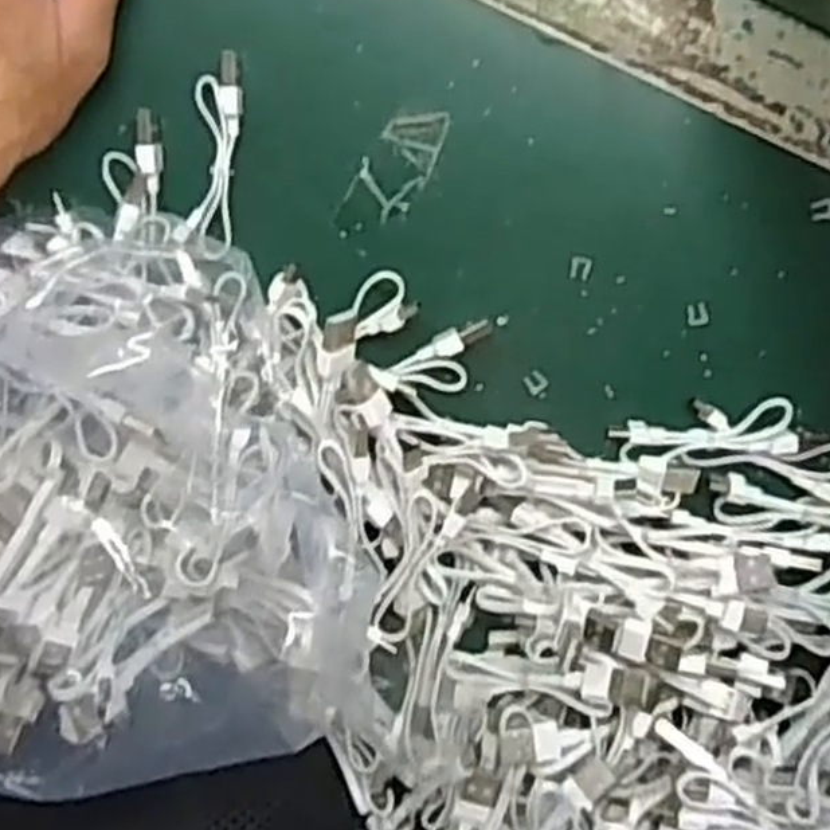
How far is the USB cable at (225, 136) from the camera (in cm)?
37.9
